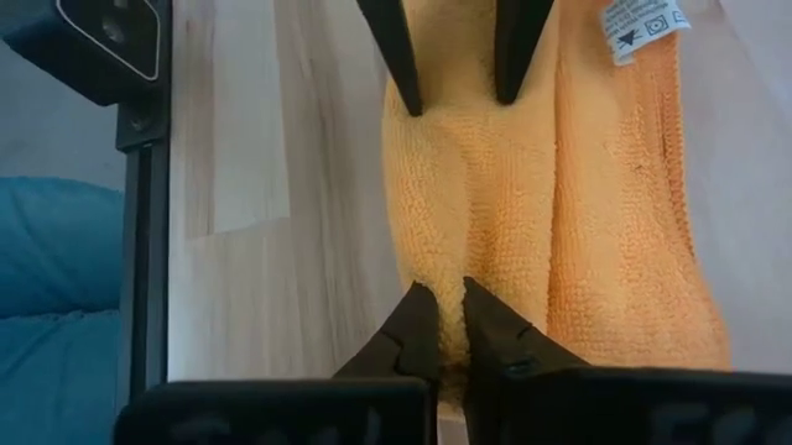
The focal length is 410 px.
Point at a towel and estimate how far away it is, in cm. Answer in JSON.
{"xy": [535, 186], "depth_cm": 12.9}
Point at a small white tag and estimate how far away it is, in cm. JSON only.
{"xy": [639, 20], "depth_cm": 14.3}
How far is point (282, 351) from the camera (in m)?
0.145
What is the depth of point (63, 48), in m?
0.147
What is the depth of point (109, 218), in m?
0.410
